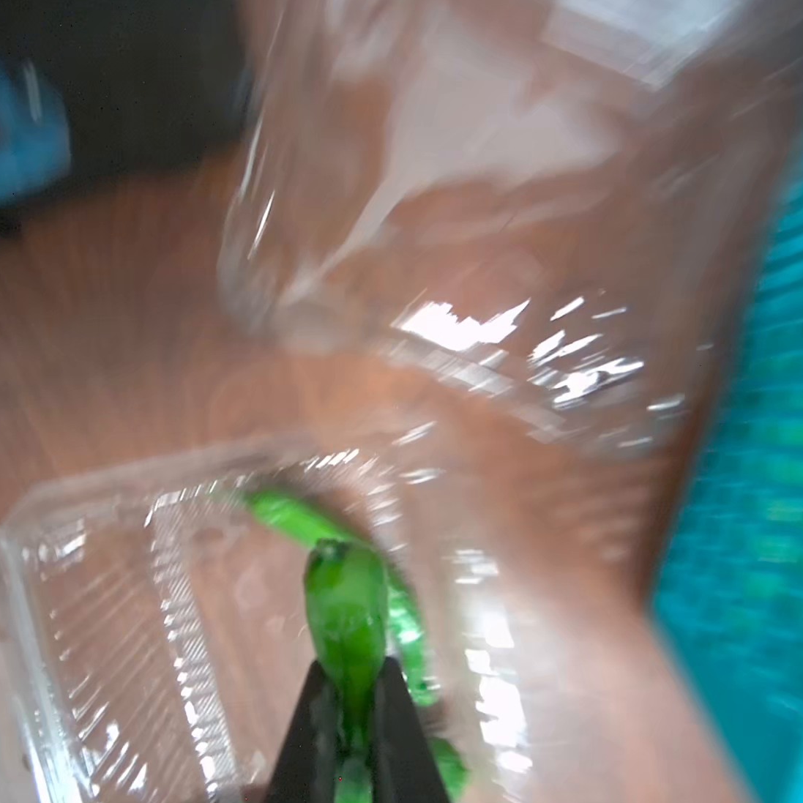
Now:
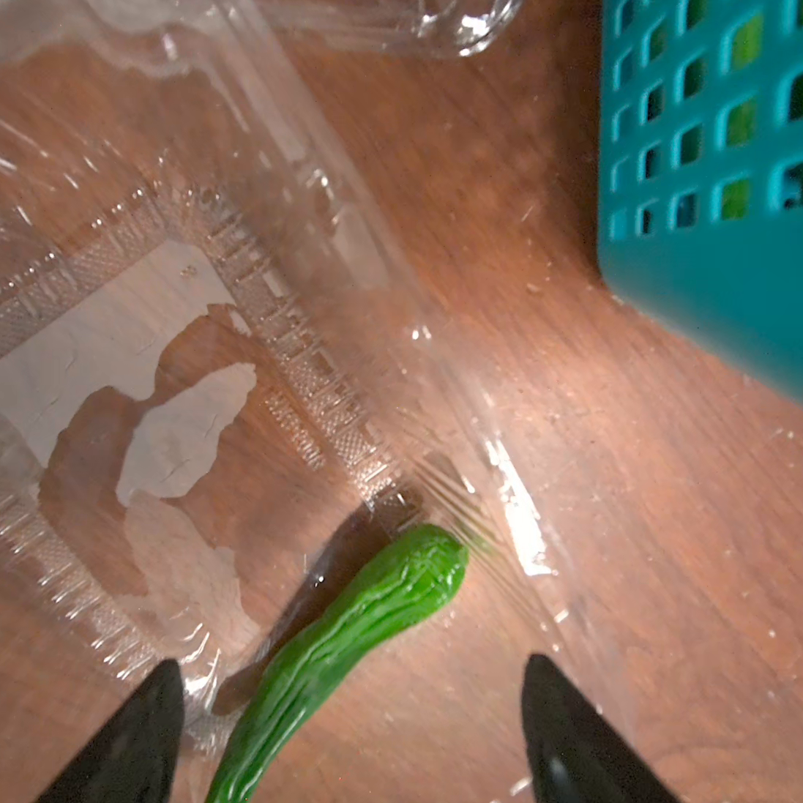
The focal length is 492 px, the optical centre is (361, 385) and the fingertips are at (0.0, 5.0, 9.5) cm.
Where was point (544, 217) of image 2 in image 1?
[622, 562]
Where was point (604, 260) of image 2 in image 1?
[651, 610]
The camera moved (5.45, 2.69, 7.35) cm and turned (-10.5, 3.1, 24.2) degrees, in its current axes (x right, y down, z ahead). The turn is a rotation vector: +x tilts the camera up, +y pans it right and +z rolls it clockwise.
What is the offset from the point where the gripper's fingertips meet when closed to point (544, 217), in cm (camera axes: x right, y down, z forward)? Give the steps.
In image 1: (622, 562)
Lens distortion: small, but non-square pixels can throw off triangulation
Depth by eye ≈ 13.6 cm
Right of the camera ≈ 5.1 cm
Down from the camera ≈ -4.4 cm
Offset = (right, down, depth) − fingertips = (5.1, -4.4, 13.6) − (0.0, 5.0, 9.5) = (5.1, -9.4, 4.1) cm
Is that point where the fingertips would close? no
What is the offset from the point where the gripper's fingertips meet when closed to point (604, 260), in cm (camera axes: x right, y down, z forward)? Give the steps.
In image 1: (651, 610)
Lens distortion: small, but non-square pixels can throw off triangulation
Depth by eye ≈ 13.2 cm
Right of the camera ≈ 6.5 cm
Down from the camera ≈ -3.1 cm
Offset = (right, down, depth) − fingertips = (6.5, -3.1, 13.2) − (0.0, 5.0, 9.5) = (6.5, -8.1, 3.7) cm
Is that point where the fingertips would close? no
